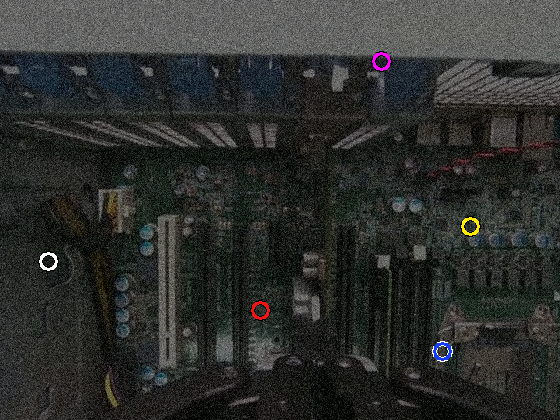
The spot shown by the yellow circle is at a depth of 24 centimeters.
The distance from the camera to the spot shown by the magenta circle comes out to 12 centimeters.
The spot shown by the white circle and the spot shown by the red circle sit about 12 centimeters from each other.
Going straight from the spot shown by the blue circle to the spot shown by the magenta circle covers 19 centimeters.
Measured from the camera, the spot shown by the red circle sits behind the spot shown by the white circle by 6 centimeters.
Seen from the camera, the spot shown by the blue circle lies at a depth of 24 centimeters.
